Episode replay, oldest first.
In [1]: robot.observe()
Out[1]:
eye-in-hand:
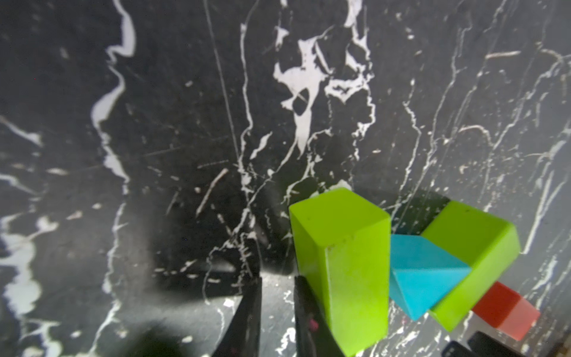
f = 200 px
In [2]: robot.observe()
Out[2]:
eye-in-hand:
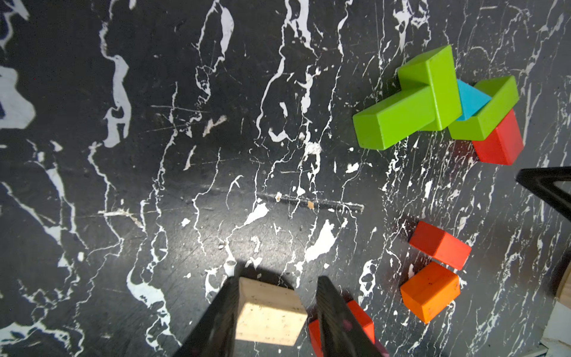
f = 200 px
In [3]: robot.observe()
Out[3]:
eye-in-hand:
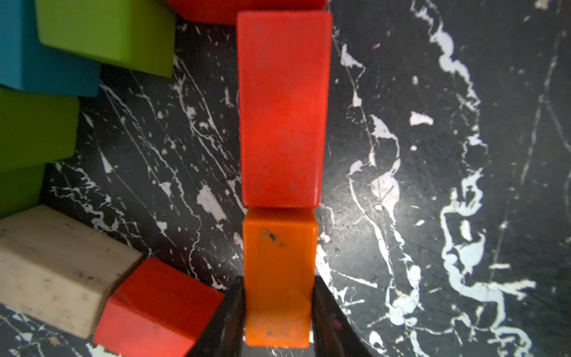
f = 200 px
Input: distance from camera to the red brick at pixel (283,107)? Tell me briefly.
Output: Roughly 6.5 centimeters from the viewpoint.
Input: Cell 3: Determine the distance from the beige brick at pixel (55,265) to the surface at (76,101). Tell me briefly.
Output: approx 7.1 centimeters
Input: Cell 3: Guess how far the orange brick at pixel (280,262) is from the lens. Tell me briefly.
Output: Somewhere near 7.9 centimeters.
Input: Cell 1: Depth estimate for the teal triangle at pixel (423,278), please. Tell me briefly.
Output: Around 8.6 centimeters.
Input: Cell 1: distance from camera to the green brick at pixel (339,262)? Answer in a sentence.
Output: The depth is 6.5 centimeters.
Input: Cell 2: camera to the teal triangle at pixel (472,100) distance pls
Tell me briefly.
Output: Somewhere near 18.4 centimeters.
